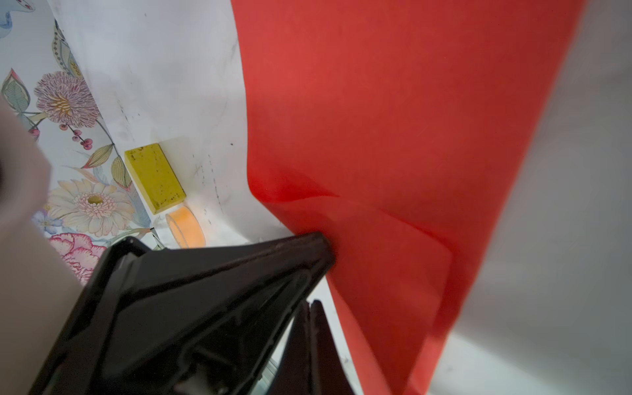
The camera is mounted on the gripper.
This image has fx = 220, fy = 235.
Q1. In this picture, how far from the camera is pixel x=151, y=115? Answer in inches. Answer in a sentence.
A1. From the lens, pixel x=151, y=115 is about 8.2 inches away.

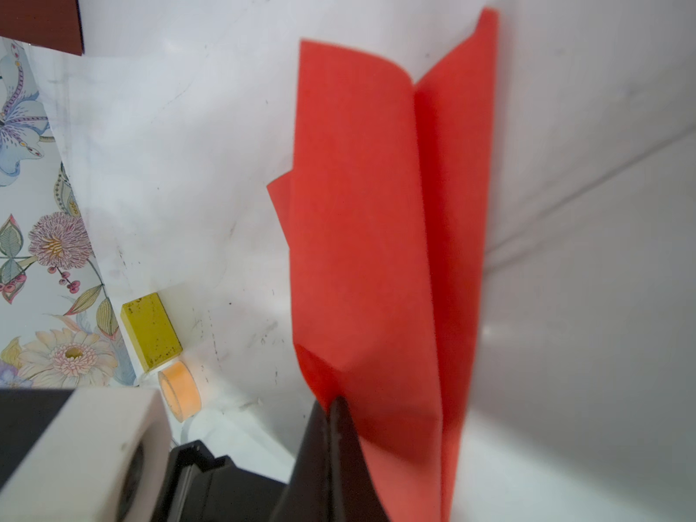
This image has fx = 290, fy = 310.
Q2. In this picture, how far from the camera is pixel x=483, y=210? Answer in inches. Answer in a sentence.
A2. From the lens, pixel x=483, y=210 is about 2.8 inches away.

